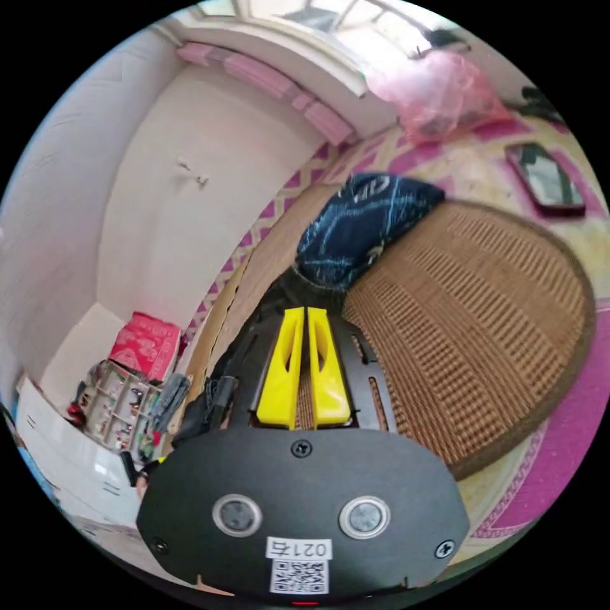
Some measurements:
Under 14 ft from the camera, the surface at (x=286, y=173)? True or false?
true

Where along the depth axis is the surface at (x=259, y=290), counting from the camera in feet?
about 3.9 ft

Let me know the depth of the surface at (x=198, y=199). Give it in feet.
about 7.1 ft

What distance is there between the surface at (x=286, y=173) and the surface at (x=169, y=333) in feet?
about 13.5 ft

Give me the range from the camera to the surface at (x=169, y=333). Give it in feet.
about 11.6 ft

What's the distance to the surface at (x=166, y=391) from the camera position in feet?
about 3.9 ft

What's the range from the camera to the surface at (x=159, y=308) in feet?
about 10.8 ft

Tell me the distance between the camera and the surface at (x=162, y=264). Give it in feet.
about 8.9 ft

